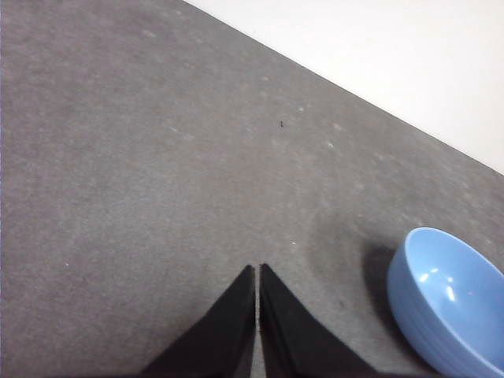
Which way is the blue bowl located at 446,301 from the fingertips, left or right, and how far in cm? Return JSON. Positive means left.
=> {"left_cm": -17.3}
How much higher or lower than the tool line is the blue bowl located at 446,301, as seen by the wrist camera in cm? Return JSON. Use signs: + is down.
=> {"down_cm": 14.2}
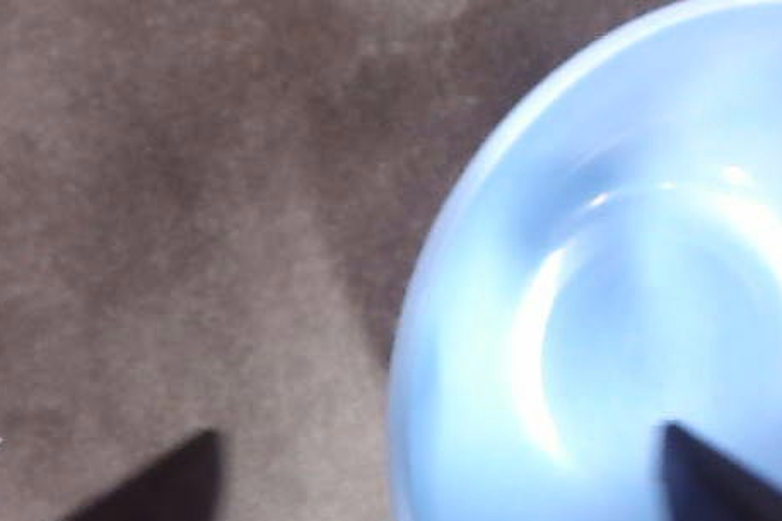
Which way is the blue bowl located at 704,313 from the fingertips, left or right, and how far in cm? Return JSON. Count left as positive.
=> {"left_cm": -5.5}
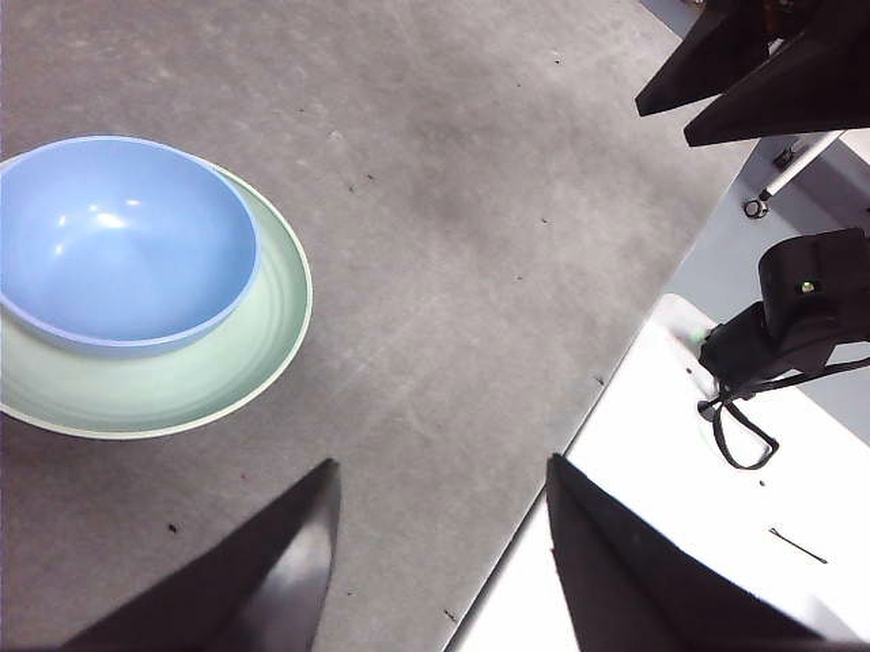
Which way is the bowl located at 124,238 from the fingertips, left or right, and how far in cm? Return JSON. Positive means left.
=> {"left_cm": 18.2}
